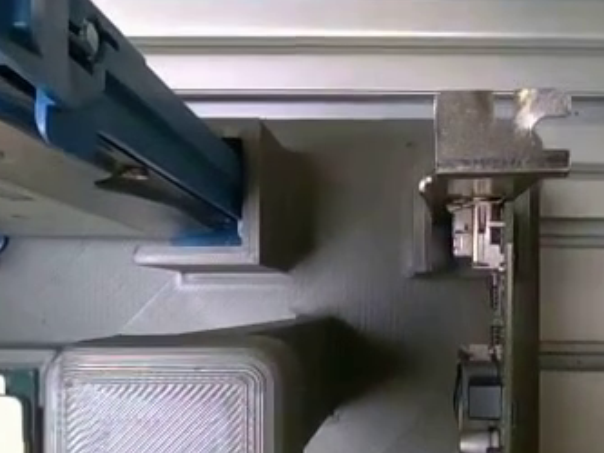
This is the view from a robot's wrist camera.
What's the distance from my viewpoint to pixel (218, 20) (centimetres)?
Roughly 24.2cm from the viewpoint.
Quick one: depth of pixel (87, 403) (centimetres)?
About 8.3cm.
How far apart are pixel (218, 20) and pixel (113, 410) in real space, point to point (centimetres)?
About 18.1cm, straight-line.
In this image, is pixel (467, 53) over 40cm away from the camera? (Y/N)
N.
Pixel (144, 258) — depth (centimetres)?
Roughly 19.2cm from the viewpoint.
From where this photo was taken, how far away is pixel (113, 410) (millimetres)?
About 83mm.
